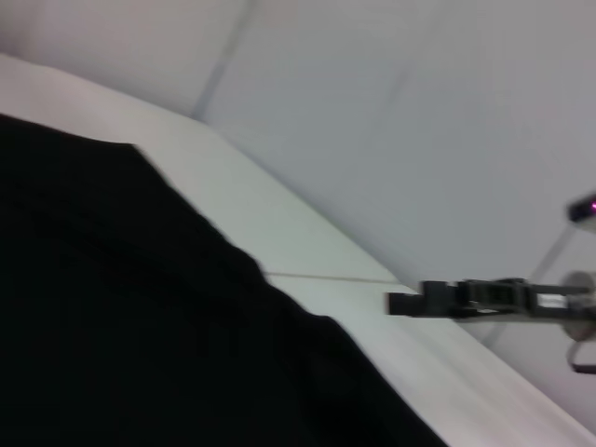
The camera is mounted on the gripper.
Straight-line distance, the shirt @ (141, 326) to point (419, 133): 73.2 cm.
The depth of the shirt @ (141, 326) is 43.1 cm.
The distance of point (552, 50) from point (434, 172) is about 26.4 cm.
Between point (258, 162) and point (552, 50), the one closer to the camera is point (552, 50).
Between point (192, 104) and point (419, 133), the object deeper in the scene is point (192, 104).
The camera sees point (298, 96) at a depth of 116.4 cm.
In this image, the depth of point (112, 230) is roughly 54.5 cm.
